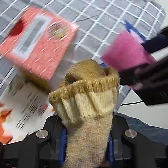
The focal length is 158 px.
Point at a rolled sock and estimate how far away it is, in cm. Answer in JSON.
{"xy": [86, 114], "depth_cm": 7.7}
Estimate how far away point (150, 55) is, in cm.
19.4
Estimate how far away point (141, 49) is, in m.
0.19
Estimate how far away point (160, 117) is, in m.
0.85
